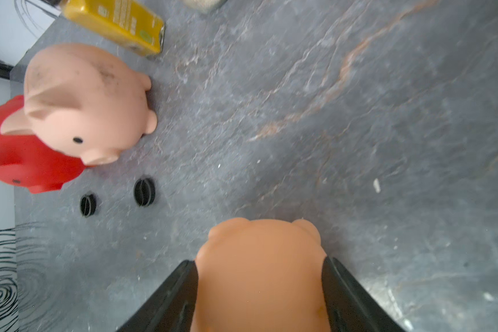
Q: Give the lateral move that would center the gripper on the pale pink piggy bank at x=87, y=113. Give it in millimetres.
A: 160mm to the left
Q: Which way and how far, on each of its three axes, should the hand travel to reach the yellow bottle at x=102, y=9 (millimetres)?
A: 153mm to the left, 125mm up, 163mm forward
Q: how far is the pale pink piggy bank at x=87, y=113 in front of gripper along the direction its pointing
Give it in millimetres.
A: roughly 113mm
